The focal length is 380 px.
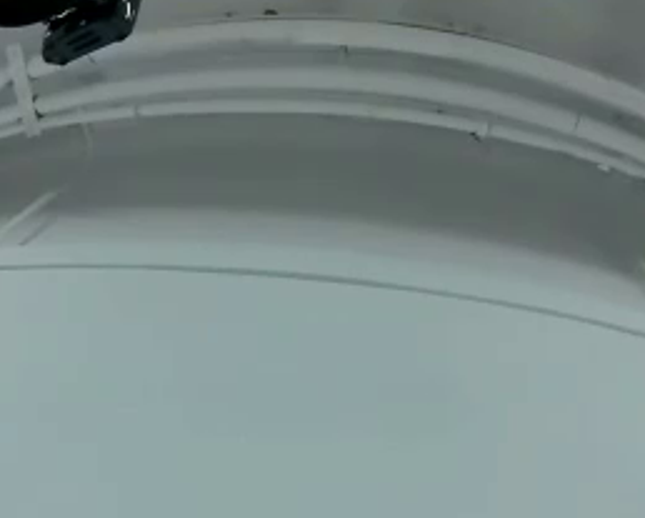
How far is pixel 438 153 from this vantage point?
90.98 inches

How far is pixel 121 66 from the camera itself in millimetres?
1539

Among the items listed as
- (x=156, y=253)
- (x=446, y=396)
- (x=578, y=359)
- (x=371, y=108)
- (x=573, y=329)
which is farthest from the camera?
(x=371, y=108)

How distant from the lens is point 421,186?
191.2 cm

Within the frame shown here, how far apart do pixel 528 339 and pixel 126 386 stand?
99.6cm

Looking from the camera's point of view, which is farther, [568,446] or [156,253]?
[156,253]

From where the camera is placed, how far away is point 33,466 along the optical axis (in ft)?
1.600

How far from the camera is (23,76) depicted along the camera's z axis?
53.93 inches

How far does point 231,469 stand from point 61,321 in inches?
26.34

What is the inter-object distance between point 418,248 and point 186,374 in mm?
966

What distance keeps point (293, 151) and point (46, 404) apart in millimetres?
1842

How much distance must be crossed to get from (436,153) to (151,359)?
2035 millimetres

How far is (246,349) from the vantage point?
818 millimetres

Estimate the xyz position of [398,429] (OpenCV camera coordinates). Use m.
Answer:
(0.151, 0.306, 0.657)

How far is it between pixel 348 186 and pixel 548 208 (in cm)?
102.0

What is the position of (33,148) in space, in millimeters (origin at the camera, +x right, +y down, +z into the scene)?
(-2145, -1016, 2571)

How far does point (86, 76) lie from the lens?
154.5 cm

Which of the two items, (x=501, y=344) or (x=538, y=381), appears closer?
(x=538, y=381)

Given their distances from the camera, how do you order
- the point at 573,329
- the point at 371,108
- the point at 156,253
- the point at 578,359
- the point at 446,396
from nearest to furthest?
the point at 446,396
the point at 578,359
the point at 573,329
the point at 156,253
the point at 371,108

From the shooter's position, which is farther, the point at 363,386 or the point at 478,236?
the point at 478,236

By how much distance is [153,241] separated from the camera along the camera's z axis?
135.0cm

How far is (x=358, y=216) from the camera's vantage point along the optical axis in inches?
62.33

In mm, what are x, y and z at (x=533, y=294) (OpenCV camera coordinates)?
(665, 76, 1166)
